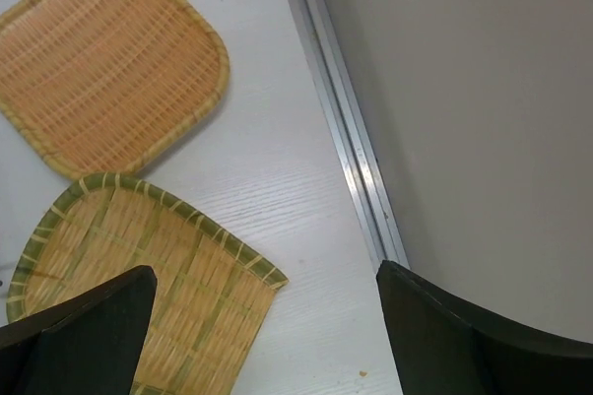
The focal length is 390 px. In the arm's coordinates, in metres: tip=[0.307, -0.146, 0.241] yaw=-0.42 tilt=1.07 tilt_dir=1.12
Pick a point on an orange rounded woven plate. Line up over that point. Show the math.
Orange rounded woven plate: at (103, 71)
Spot straight below the gripper: (263, 286)
Error right in the picture ~ -0.152 m
Error up in the picture ~ 0.205 m
Picture right, in the arm's axes = (cos(yaw), sin(yaw)) = (cos(-0.42), sin(-0.42)) = (0.913, -0.408)
Picture up, in the arm's axes = (-sin(yaw), cos(yaw)) = (0.408, 0.913)
Move = error right * picture right + error up * picture up = -0.152 * (0.913, -0.408) + 0.205 * (0.408, 0.913) = (-0.055, 0.249) m
New position = tip + move = (0.307, -0.146) + (-0.055, 0.249) = (0.252, 0.103) m
Length of the move = sqrt((-0.055)**2 + 0.249**2) = 0.255 m
Lined up before the move (within 0.02 m)? 0.255 >= 0.02, so no
